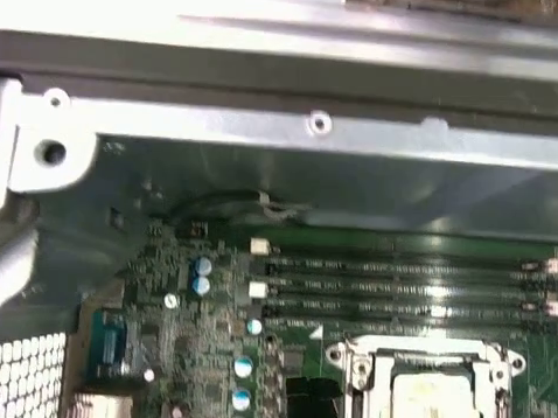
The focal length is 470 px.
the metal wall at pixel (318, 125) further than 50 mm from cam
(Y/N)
Y
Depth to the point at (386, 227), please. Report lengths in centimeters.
23.1 cm
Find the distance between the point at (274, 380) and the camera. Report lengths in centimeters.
22.2 cm
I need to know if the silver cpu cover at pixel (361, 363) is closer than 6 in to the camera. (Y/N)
N
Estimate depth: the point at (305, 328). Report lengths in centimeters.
22.8 cm
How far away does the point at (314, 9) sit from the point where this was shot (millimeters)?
287 mm
